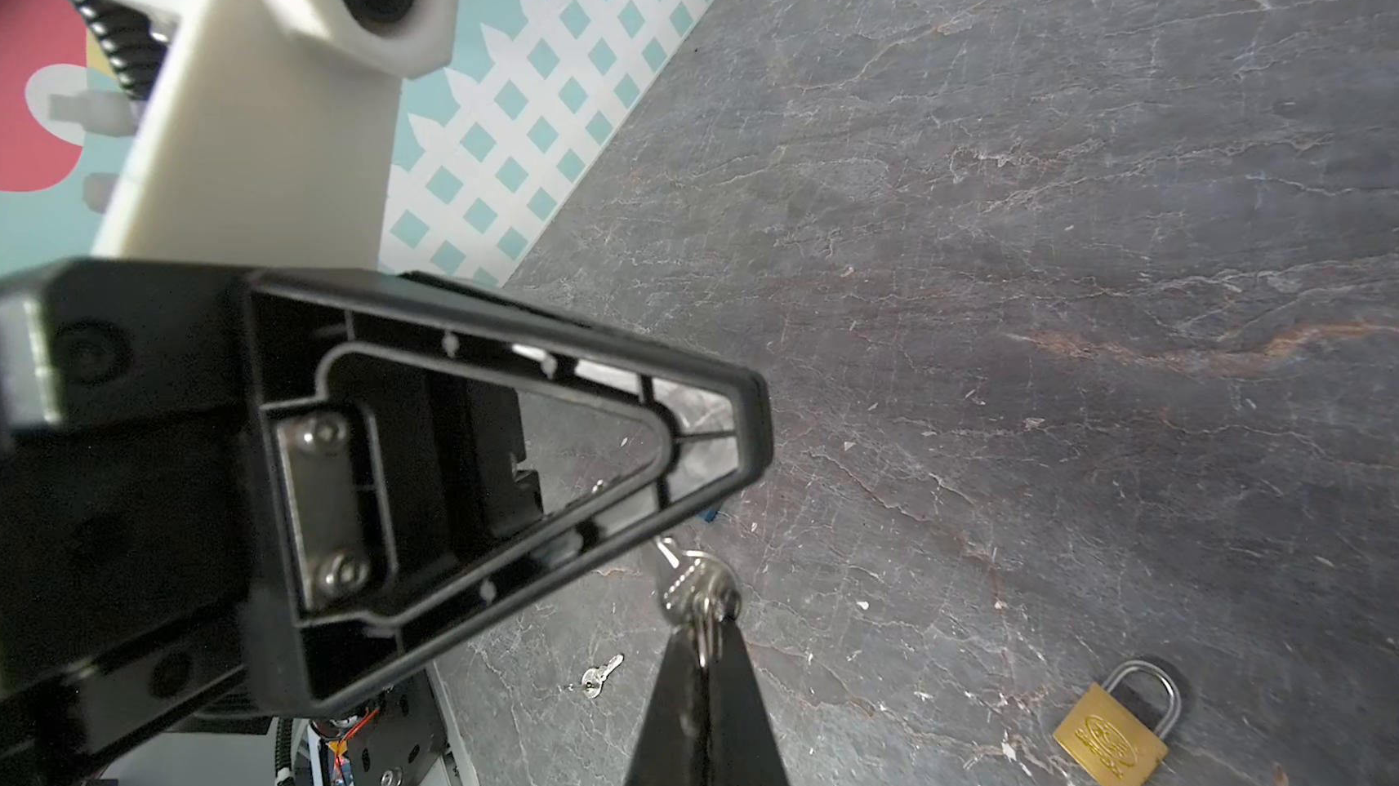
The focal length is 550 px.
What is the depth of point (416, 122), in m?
0.586
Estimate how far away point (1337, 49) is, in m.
0.259
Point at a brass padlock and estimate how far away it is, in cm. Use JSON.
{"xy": [1105, 735], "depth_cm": 18.9}
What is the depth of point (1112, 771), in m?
0.184
